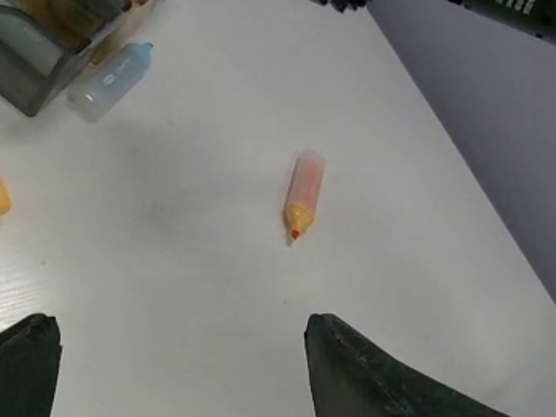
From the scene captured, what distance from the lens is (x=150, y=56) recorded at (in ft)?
1.56

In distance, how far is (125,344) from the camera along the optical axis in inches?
13.08

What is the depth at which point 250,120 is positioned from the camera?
1.733 feet

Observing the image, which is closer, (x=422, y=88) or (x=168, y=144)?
(x=168, y=144)

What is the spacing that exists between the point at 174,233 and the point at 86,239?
0.07m

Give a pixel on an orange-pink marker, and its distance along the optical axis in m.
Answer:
(301, 193), 0.498 m

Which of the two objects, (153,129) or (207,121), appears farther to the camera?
(207,121)

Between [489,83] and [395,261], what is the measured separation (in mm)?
357

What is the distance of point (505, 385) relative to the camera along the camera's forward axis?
0.56 meters

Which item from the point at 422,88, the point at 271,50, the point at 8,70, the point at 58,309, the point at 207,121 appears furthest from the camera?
the point at 422,88

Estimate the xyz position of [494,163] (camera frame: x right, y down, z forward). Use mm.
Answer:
(265, -55, 812)

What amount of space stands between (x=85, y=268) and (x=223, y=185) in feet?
0.48

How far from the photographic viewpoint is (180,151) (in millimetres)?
448

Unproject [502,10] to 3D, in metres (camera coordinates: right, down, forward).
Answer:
(0.098, -0.087, 0.294)

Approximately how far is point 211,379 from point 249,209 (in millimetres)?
146

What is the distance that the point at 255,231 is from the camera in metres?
0.46

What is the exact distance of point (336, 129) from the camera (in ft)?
2.02

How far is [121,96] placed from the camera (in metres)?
0.44
